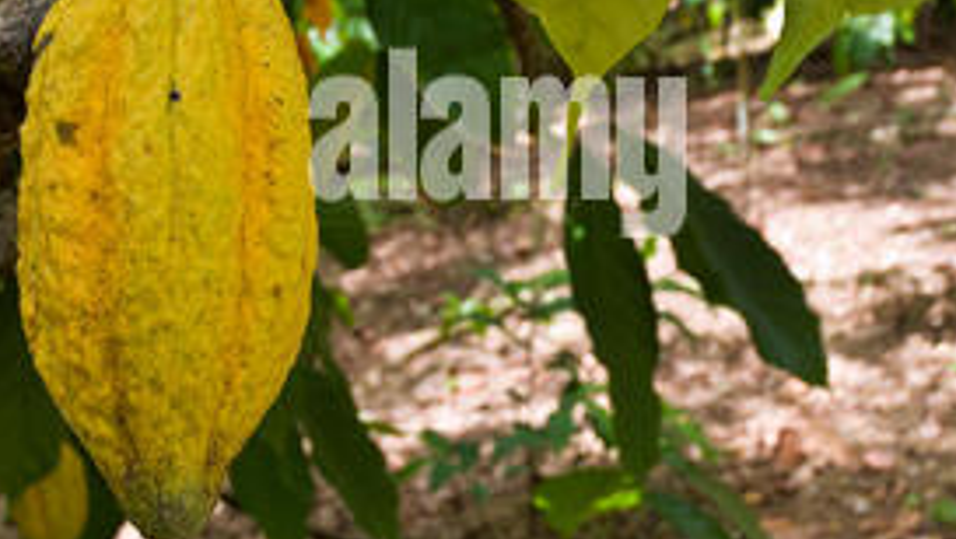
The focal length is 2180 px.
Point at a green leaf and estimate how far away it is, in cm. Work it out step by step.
Location: (618, 316)
Endpoints: (579, 152), (649, 467)
Size in pixels = √((649 - 579)² + (467 - 152)²) = 323 px
Actual size ≈ 17.5 cm
Depth = focal length × actual size / size in pixels = 2180 × 17.5 / 323 = 118.1 cm
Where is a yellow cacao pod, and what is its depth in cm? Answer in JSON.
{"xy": [166, 211], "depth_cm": 62.9}
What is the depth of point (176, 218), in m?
0.629
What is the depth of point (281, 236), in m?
0.640
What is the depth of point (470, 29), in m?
1.170
